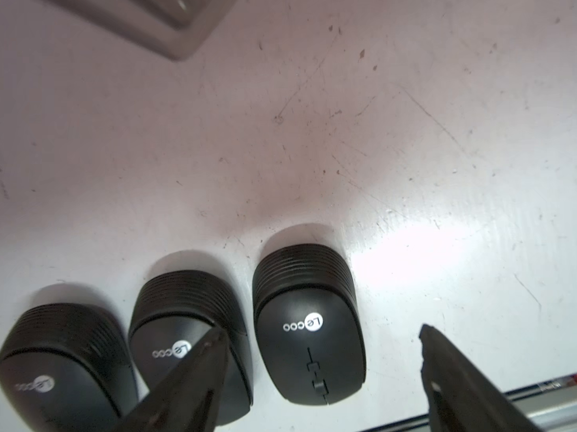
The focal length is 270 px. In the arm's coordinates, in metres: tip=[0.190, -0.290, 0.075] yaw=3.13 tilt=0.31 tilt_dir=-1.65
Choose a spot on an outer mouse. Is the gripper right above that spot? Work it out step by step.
Outer mouse: pixel (63, 367)
Spot straight below the gripper: (318, 283)
Error right in the image ~ -0.139 m
Error up in the image ~ -0.045 m
Image right, in the arm's axes = (cos(yaw), sin(yaw)) = (cos(3.13), sin(3.13)) = (-1.000, 0.012)
Image up, in the arm's axes = (-sin(yaw), cos(yaw)) = (-0.012, -1.000)
Move = error right * image right + error up * image up = -0.139 * (-1.000, 0.012) + (-0.045) * (-0.012, -1.000) = (0.140, 0.043) m
New position = tip + move = (0.190, -0.290) + (0.140, 0.043) = (0.330, -0.247) m
Length of the move = sqrt(0.140**2 + 0.043**2) = 0.146 m
Lined up (within 0.02 m)? 0.146 >= 0.02, so no
